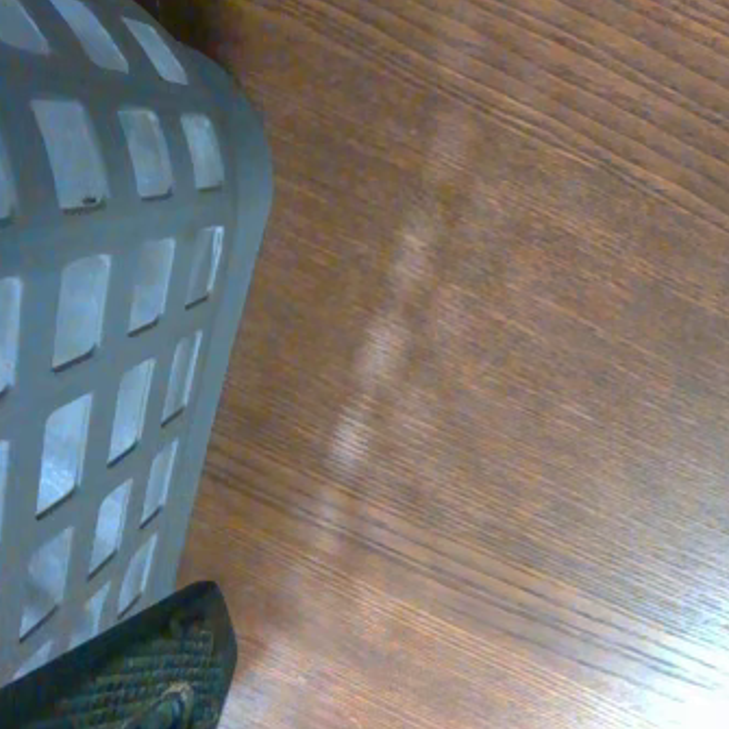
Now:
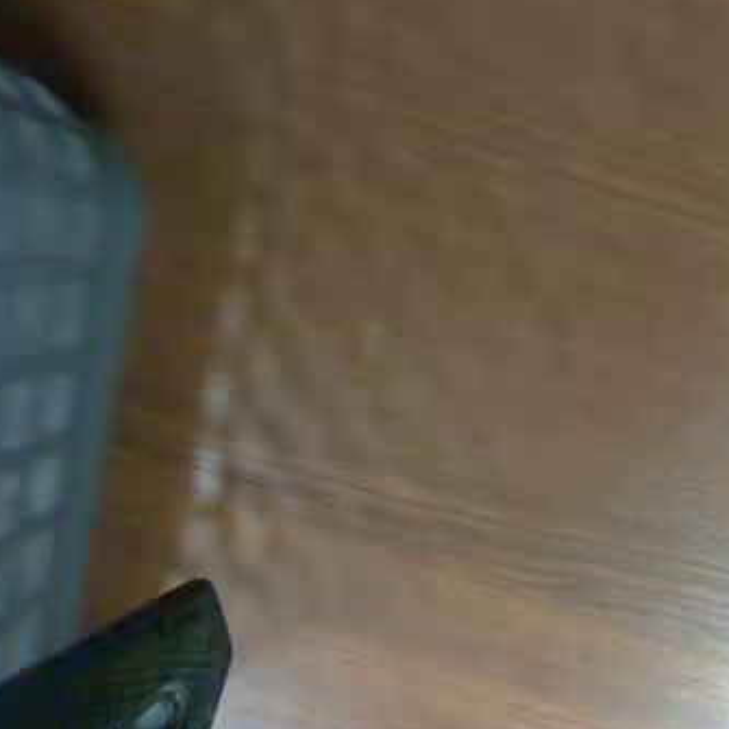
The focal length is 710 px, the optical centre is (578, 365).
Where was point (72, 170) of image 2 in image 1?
[196, 171]
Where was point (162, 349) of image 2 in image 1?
[282, 377]
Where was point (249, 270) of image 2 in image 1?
[411, 299]
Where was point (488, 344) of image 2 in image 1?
[725, 453]
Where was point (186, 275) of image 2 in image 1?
[323, 289]
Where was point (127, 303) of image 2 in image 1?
[241, 314]
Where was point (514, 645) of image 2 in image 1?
out of view
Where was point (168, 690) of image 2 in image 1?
on the gripper
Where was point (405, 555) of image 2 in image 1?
[561, 667]
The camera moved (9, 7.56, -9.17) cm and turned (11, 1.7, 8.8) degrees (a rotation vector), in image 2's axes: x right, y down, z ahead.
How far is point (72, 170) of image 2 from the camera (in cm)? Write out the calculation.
In image 1: (196, 171)
Lens distortion: small
With the camera's turn undone = (196, 171) rotated by (-11, -1.7, -8.8) degrees = (164, 370)
Disparity in y = 370 - 170 = 200 px
Pixels from centre = 370 - 365 = 5 px
Depth = (focal length × move down - pixels from centre × move ahead) / disparity = (710 × 7.56 - 5 × (-9.17)) / 200 = (5367.6 - (-45.85)) / 200 = 5413.45 / 200 = 27.1 cm
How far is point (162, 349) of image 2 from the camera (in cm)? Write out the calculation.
In image 1: (282, 377)
Lens distortion: small
With the camera's turn undone = (282, 377) rotated by (-11, -1.7, -8.8) degrees = (264, 565)
Disparity in y = 565 - 349 = 216 px
Pixels from centre = 565 - 365 = 200 px
Depth = (focal length × move down - pixels from centre × move ahead) / disparity = (710 × 7.56 - 200 × (-9.17)) / 216 = (5367.6 - (-1834)) / 216 = 7201.6 / 216 = 33.3 cm
